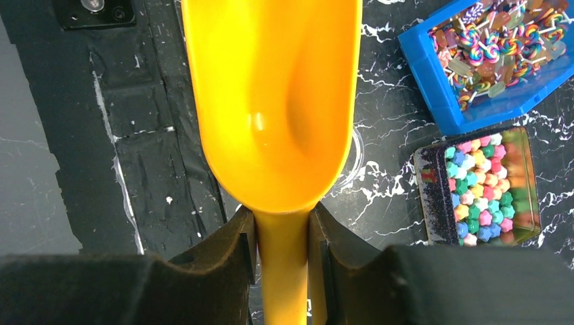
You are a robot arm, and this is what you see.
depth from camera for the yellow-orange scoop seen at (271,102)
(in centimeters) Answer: About 11.8 centimeters
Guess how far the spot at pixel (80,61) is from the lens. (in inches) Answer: About 11.5 inches
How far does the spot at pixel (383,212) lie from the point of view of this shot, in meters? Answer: About 0.411 meters
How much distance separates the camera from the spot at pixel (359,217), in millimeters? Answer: About 399 millimeters
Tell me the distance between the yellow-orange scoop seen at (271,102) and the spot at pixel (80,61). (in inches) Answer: About 10.9 inches
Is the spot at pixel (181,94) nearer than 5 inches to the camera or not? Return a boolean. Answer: False
